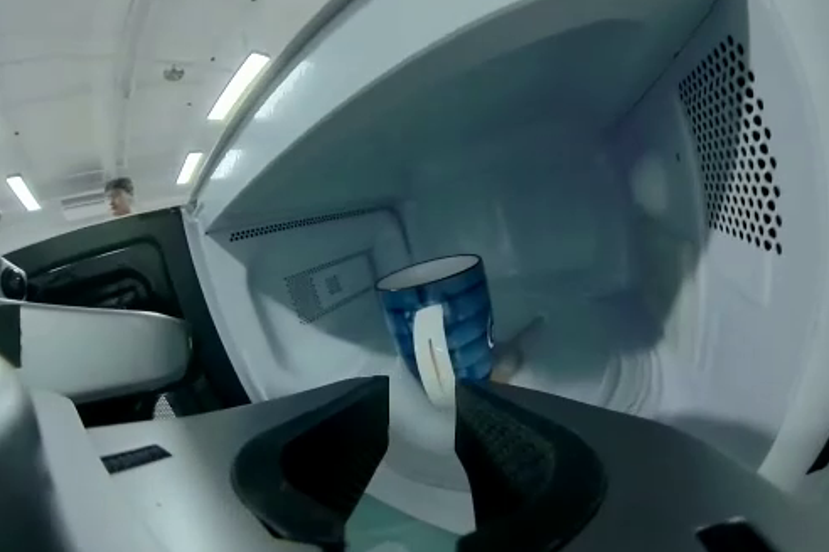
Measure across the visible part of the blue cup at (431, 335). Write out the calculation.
True span ≈ 6.1 cm
Endpoints: (398, 346), (491, 317)
Span in the image = √((491 - 398)² + (346 - 317)²) = 97 px
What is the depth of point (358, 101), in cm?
6.6
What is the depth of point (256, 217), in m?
0.192
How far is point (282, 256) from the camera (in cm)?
22.3
